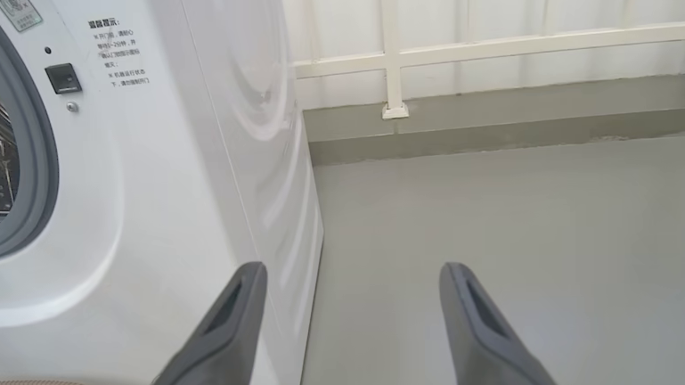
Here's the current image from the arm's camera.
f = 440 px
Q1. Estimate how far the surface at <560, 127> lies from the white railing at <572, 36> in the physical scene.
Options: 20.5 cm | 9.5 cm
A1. 20.5 cm

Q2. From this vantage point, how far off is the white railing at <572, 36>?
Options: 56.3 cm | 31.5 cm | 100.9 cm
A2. 100.9 cm

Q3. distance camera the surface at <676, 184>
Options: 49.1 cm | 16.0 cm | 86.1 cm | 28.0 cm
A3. 86.1 cm

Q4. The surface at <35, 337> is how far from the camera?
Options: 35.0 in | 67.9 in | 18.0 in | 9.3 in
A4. 18.0 in

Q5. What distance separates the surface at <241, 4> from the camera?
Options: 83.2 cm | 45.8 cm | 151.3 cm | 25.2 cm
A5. 45.8 cm

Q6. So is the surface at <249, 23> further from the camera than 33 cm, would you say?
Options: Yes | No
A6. Yes

